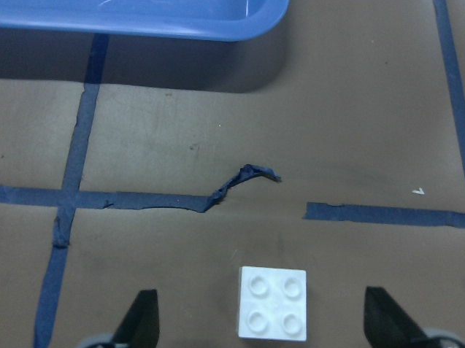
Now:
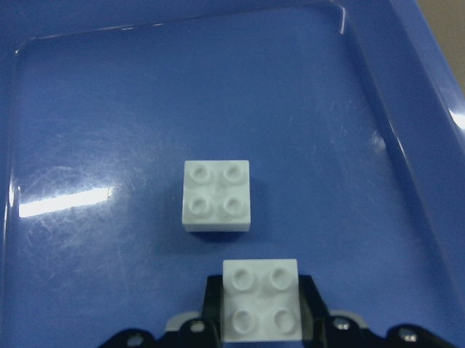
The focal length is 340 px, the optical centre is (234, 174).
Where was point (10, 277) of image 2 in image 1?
out of view
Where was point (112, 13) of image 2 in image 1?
out of view
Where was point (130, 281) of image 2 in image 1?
out of view
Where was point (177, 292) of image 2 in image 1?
out of view
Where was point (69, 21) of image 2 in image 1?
out of view
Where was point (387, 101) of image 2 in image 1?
out of view
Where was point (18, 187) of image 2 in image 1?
out of view
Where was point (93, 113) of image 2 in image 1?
out of view
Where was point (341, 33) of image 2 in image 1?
out of view
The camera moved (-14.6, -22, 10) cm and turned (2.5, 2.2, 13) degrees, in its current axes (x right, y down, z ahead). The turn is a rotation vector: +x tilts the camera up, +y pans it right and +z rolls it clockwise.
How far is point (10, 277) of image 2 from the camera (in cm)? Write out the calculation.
Same point in image 1: out of view, so can't triangulate
Depth by eye ~ 16.6 cm
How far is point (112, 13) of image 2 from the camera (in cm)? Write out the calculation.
Same point in image 1: out of view, so can't triangulate
Depth by eye ~ 21.6 cm
